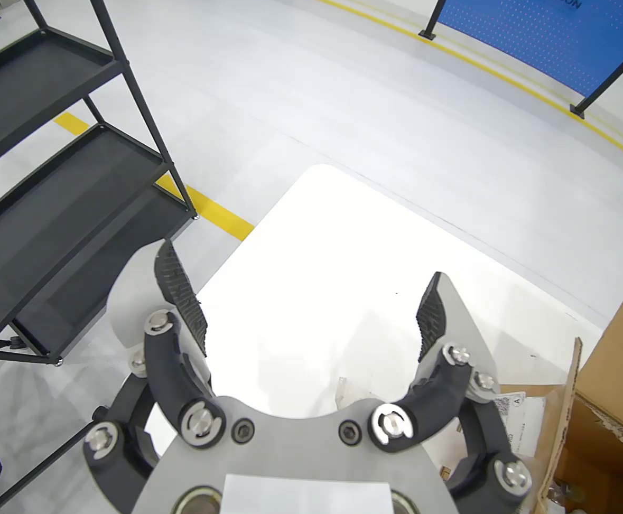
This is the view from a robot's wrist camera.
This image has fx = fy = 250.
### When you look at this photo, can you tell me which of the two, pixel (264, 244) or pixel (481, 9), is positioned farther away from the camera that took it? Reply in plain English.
Of pixel (264, 244) and pixel (481, 9), the one sitting further away is pixel (481, 9).

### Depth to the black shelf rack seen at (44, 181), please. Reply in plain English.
Looking through the camera, the black shelf rack seen at (44, 181) is about 74.3 centimetres away.

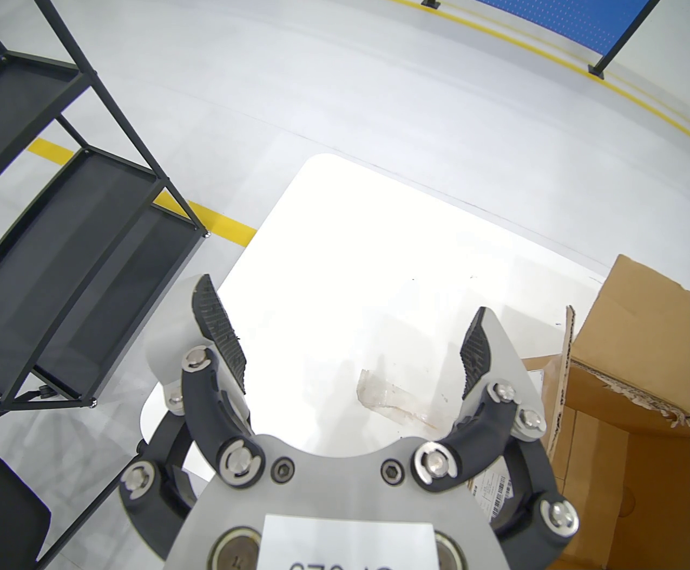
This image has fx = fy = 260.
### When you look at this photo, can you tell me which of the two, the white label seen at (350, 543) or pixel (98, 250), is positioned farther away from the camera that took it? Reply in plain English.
Of the white label seen at (350, 543) and pixel (98, 250), the one sitting further away is pixel (98, 250).

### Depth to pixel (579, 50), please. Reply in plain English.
Looking through the camera, pixel (579, 50) is about 189.0 centimetres away.

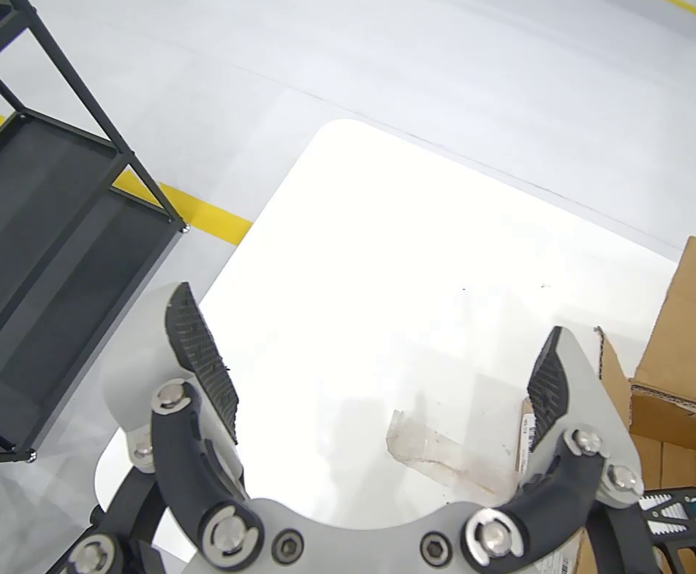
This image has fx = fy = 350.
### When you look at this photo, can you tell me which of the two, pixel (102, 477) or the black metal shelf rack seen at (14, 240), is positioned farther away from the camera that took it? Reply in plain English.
Of pixel (102, 477) and the black metal shelf rack seen at (14, 240), the one sitting further away is the black metal shelf rack seen at (14, 240).

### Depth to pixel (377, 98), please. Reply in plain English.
Looking through the camera, pixel (377, 98) is about 142.7 centimetres away.

